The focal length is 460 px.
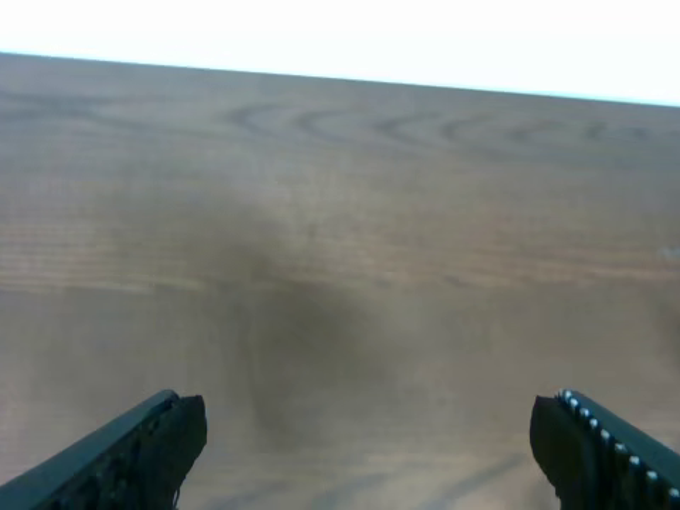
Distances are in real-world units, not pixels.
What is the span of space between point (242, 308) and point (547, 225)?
38.7 centimetres

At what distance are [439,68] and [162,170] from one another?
16.37 inches

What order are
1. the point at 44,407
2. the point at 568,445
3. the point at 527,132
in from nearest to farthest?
the point at 568,445 → the point at 44,407 → the point at 527,132

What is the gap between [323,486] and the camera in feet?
1.26

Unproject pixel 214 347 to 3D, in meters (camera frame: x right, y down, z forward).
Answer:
(-0.117, 0.087, 0.439)

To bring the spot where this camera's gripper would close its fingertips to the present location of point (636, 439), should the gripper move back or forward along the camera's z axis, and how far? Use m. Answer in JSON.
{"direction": "back", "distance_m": 0.026}

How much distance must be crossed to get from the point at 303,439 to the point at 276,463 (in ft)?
0.10

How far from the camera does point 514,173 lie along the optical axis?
61.5 cm

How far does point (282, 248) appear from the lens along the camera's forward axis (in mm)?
506

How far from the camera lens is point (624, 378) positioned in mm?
468

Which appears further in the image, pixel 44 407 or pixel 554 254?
pixel 554 254

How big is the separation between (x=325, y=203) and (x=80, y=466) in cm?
49.0

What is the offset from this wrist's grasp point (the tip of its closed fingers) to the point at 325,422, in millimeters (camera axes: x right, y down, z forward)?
(-19, 116, 318)

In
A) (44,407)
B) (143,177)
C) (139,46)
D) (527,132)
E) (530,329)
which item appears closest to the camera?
(44,407)

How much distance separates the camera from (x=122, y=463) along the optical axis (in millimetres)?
75

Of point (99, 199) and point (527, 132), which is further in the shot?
point (527, 132)

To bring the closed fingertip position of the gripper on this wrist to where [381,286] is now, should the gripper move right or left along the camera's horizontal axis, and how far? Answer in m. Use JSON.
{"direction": "right", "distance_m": 0.040}

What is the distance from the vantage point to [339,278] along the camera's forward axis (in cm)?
49.5

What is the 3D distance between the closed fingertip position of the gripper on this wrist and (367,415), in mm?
345

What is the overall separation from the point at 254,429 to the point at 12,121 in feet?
1.51

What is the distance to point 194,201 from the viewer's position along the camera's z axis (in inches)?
20.71

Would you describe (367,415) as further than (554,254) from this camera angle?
No

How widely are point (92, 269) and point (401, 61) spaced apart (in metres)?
0.48

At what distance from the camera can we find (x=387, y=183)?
0.58m

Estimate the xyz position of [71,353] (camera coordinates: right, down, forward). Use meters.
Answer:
(-0.237, 0.087, 0.421)

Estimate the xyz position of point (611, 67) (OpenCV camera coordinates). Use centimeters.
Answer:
(42.3, -29.3, 68.7)

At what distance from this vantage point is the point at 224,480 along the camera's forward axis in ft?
1.25
